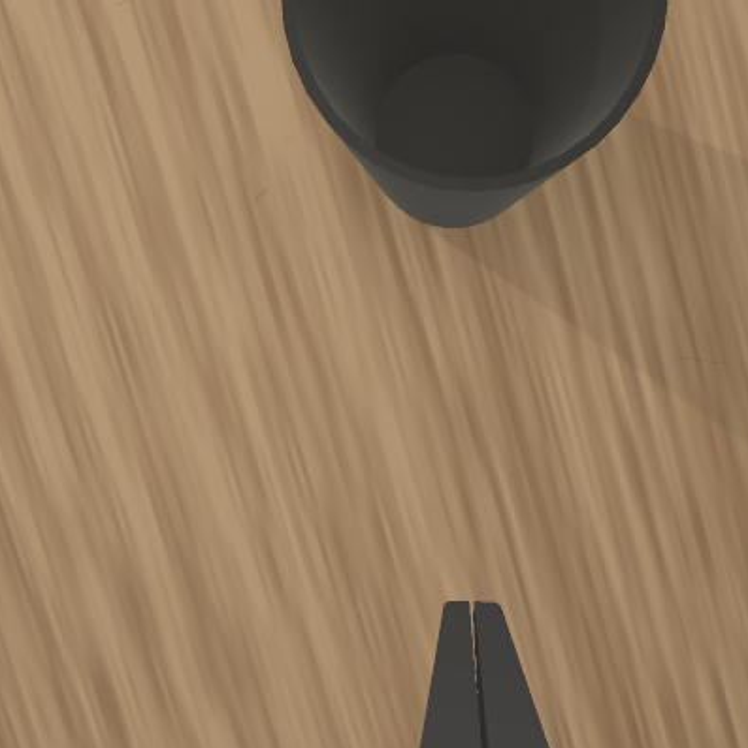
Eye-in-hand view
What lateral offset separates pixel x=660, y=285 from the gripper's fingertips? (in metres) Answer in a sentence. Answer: The left/right displacement of pixel x=660, y=285 relative to the tool tip is 0.075 m right.
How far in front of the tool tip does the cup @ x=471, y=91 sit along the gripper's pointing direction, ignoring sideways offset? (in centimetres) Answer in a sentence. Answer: For the fingertips to be even with the cup @ x=471, y=91, the arm must advance 17.8 cm.
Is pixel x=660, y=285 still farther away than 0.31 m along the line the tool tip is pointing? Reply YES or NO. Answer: NO.
